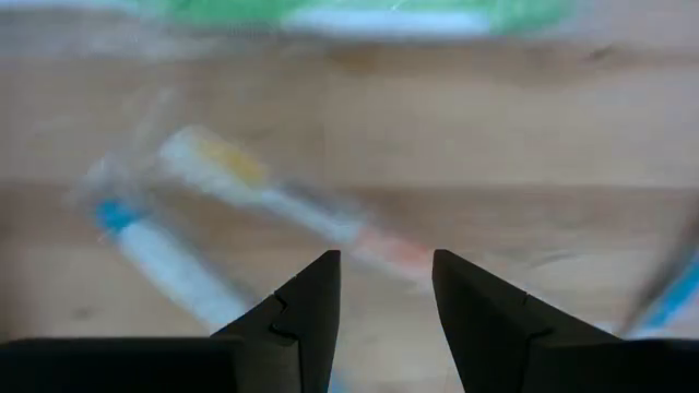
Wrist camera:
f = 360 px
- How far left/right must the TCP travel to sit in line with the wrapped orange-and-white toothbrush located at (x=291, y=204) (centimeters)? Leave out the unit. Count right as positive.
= -3.2
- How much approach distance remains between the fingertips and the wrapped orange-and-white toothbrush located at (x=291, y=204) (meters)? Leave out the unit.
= 0.023
